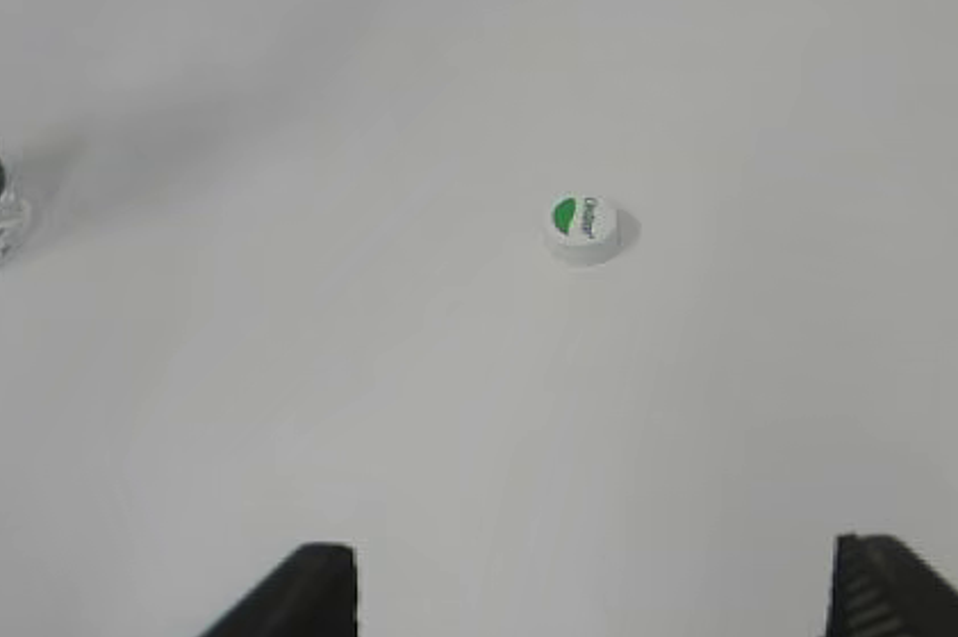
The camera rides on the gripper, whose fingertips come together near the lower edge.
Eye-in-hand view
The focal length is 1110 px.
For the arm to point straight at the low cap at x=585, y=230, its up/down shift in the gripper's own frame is 0.056m down.
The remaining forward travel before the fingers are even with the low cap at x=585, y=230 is 0.338m.
